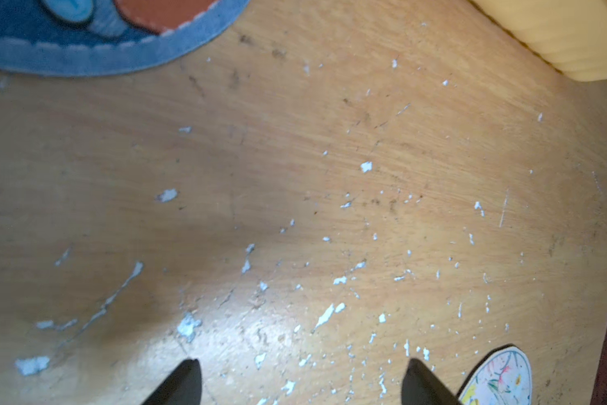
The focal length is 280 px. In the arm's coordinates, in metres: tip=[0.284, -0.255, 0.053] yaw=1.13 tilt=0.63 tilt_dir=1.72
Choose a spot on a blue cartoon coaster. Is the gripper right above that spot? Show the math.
Blue cartoon coaster: pixel (49, 21)
Going straight down, the gripper lands at: (244, 317)
Error right in the image: about -0.060 m
Error up in the image: about 0.106 m
Image right, in the arm's axes = (cos(yaw), sin(yaw)) = (cos(1.13), sin(1.13)) = (0.427, 0.904)
Image up, in the arm's axes = (-sin(yaw), cos(yaw)) = (-0.904, 0.427)
Move = error right * image right + error up * image up = -0.060 * (0.427, 0.904) + 0.106 * (-0.904, 0.427) = (-0.121, -0.009) m
Target = tip + move = (0.284, -0.255) + (-0.121, -0.009) = (0.163, -0.264) m
Distance to move = sqrt((-0.121)^2 + (-0.009)^2) = 0.121 m
Lined up (within 0.02 m)? 0.121 >= 0.02, so no
